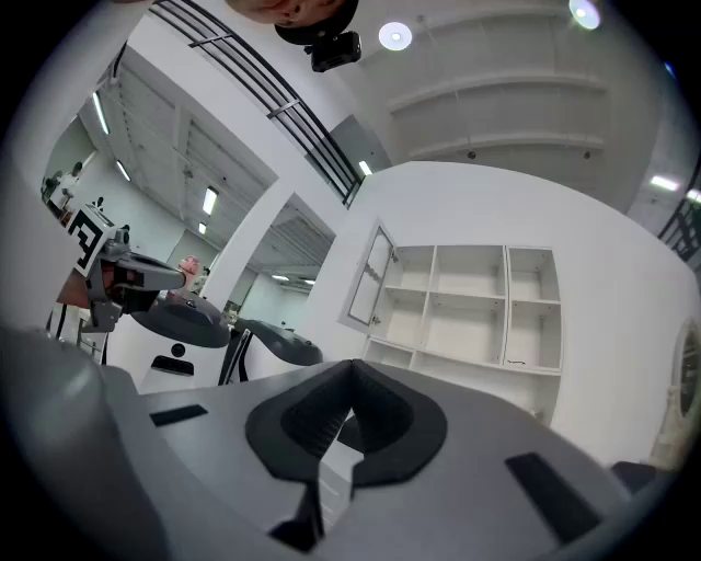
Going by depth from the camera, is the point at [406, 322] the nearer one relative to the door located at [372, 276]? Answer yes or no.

no

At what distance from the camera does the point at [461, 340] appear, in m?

0.842

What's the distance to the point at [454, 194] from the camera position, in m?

1.375

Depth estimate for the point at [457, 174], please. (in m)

1.472

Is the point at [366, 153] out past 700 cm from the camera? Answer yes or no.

no

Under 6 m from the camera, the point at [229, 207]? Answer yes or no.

yes

